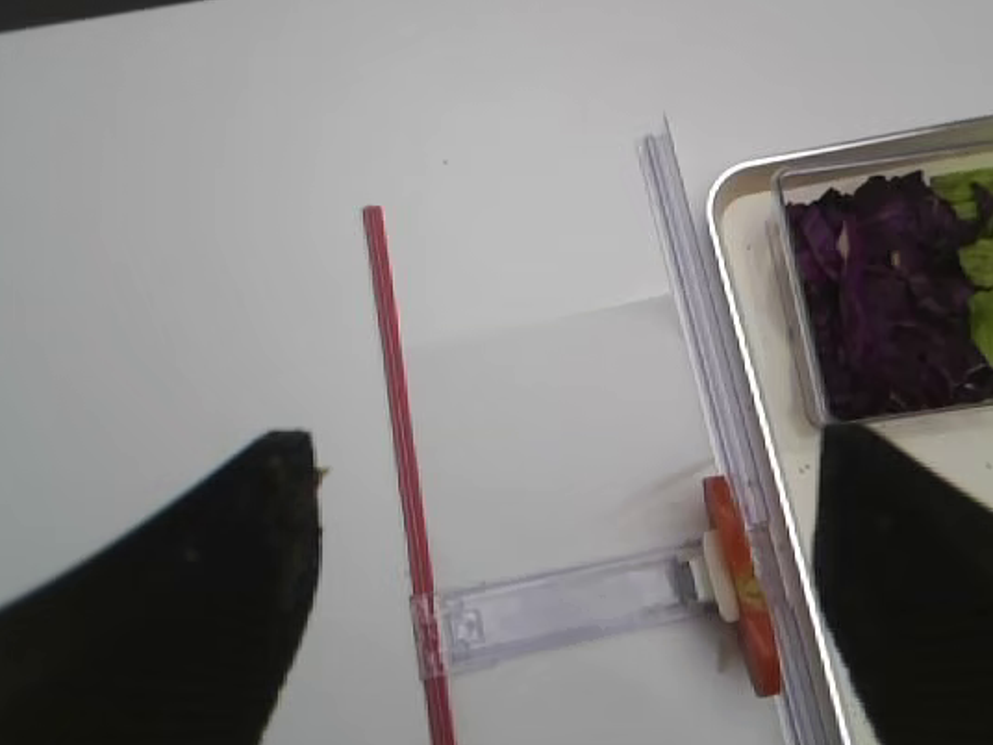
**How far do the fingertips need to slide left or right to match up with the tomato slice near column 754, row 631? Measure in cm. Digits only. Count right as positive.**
8.5

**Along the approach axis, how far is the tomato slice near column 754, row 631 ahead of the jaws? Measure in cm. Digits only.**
20.9

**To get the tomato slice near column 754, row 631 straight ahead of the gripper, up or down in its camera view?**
down

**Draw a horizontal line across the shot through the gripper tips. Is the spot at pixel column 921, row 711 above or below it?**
below

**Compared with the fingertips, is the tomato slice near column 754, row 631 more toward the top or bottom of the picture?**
bottom

